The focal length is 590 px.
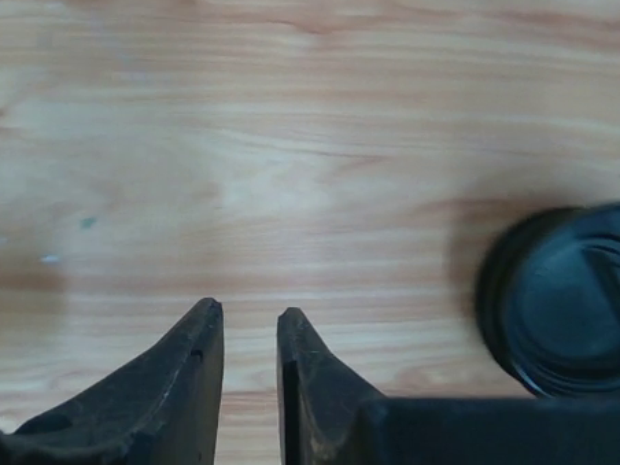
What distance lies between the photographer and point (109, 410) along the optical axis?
0.077m

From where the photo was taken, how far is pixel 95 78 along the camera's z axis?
27.4cm

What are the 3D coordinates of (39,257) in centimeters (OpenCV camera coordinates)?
(-13.2, 1.2, 27.8)

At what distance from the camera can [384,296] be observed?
0.302 m

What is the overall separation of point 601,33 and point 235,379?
0.830 ft

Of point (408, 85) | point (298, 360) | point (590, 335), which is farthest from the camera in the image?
point (408, 85)

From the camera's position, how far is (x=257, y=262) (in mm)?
292

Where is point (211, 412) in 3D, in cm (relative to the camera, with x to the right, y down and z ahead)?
(-2.2, 4.0, 12.9)

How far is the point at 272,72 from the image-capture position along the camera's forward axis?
285mm

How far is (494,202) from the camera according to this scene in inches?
12.02

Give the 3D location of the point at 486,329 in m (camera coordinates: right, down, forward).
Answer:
(0.083, 0.046, 0.283)

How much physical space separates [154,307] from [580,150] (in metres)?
0.230

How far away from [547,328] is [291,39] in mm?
179

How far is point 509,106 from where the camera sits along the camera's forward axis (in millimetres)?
302

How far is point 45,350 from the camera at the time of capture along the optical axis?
0.282m

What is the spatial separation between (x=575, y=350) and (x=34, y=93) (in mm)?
277

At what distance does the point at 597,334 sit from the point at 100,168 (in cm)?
24.2

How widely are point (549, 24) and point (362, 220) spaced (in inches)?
5.28

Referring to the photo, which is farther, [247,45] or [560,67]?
[560,67]

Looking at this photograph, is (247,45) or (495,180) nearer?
(247,45)

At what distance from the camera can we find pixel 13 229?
0.275 m

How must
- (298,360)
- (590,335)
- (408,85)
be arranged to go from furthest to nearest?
1. (408,85)
2. (590,335)
3. (298,360)

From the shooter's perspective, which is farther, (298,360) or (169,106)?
(169,106)
